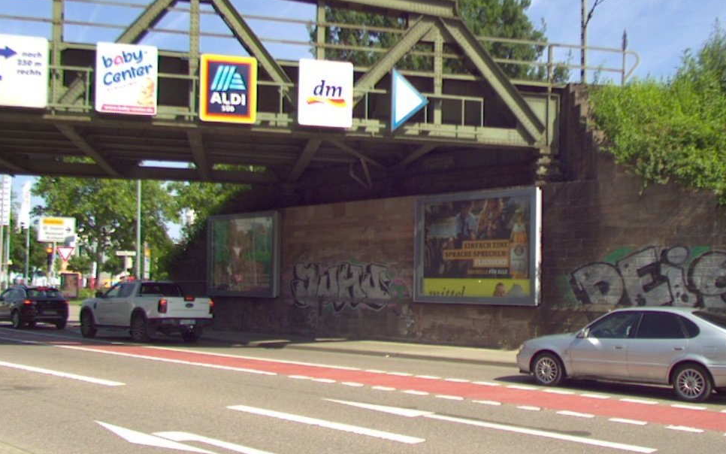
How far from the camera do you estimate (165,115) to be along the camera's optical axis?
17381 millimetres

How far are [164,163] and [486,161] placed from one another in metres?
10.0

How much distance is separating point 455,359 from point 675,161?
21.6ft

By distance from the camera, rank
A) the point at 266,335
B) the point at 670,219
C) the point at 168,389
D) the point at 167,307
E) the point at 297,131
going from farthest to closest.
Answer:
1. the point at 266,335
2. the point at 167,307
3. the point at 297,131
4. the point at 670,219
5. the point at 168,389

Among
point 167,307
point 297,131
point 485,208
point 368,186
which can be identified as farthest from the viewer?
point 368,186

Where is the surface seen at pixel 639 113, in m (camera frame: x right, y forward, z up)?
(6.55, 17.52, 2.62)

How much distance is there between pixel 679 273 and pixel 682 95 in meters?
4.86

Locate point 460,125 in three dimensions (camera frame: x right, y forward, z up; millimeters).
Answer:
(2598, 19843, 2593)

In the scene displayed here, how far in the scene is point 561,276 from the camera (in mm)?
17635

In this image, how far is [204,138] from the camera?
19.5 meters

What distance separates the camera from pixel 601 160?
17123mm

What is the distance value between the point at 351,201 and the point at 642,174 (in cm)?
1136

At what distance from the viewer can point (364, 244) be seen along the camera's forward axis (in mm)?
22416

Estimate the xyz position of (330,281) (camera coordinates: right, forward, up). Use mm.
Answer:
(-982, 23326, -1657)

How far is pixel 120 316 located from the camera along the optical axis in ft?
75.1

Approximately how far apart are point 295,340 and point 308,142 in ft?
26.8

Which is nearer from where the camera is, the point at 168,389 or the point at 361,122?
the point at 168,389

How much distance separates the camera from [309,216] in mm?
24252

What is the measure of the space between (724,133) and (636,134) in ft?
6.13

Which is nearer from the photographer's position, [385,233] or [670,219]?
[670,219]

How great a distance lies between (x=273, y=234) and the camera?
2494 cm

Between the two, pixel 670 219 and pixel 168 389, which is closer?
pixel 168 389

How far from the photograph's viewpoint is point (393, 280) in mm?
21425
